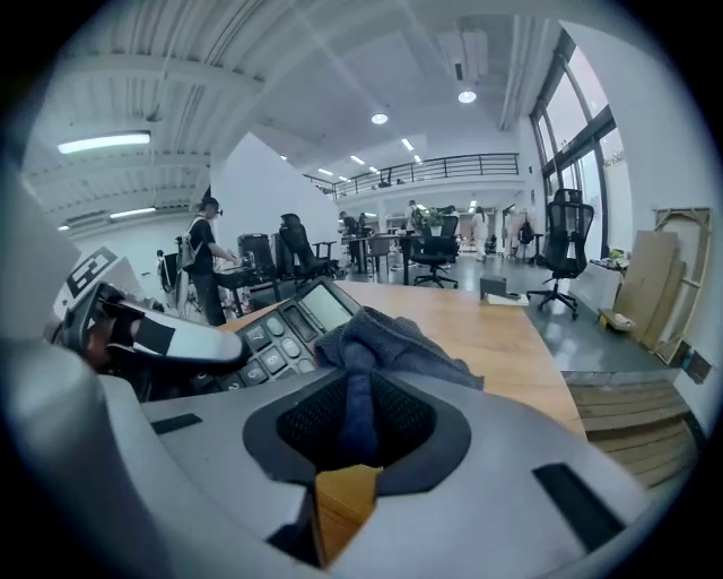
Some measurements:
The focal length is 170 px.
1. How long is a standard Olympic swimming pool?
A standard Olympic swimming pool is 50 metres long.
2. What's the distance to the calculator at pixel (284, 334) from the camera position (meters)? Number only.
0.13
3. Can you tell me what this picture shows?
A fisheye view from a gripper shows it over a wooden table with a dark cloth and a calculator, in a bright, open office with desks, black chairs and a few people.
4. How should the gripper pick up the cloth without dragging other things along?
Pinch a loose fold of the cloth and lift it slowly straight up, clear of whatever is beside it.
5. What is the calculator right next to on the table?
The dark blue cloth
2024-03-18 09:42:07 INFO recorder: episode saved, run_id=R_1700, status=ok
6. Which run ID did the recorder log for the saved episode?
R_1700
